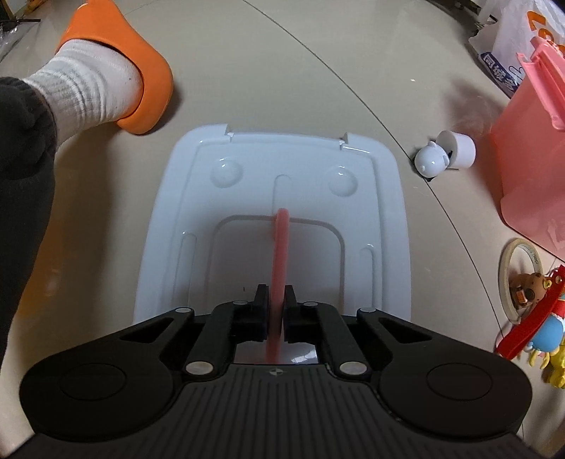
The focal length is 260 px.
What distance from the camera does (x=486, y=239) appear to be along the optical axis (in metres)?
0.193

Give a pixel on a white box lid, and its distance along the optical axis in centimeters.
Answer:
(275, 177), 18.9 centimeters

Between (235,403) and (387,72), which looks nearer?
(235,403)

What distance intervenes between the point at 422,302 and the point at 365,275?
0.061 metres

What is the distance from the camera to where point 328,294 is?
0.163 m

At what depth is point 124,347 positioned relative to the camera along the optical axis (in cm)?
6.2

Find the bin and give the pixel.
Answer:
(530, 141)

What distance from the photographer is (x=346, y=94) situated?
243 mm

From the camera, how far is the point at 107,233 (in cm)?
18.9

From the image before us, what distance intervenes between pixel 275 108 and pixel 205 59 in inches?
4.97

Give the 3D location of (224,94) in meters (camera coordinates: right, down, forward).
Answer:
(-0.053, -0.137, 0.239)

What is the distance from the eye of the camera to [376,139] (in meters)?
0.223

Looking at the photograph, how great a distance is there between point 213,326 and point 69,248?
7.72 inches

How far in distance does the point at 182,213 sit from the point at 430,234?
0.197 metres

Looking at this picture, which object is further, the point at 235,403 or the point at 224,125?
the point at 224,125

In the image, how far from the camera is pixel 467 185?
210 millimetres

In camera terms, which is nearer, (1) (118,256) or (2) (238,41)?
(1) (118,256)

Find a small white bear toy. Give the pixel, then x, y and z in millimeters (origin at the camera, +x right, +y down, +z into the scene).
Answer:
(443,155), at (148, -65, 192)

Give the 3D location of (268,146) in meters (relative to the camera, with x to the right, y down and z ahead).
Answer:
(-0.007, -0.064, 0.197)

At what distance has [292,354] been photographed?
0.146 meters

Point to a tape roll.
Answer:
[509, 272]
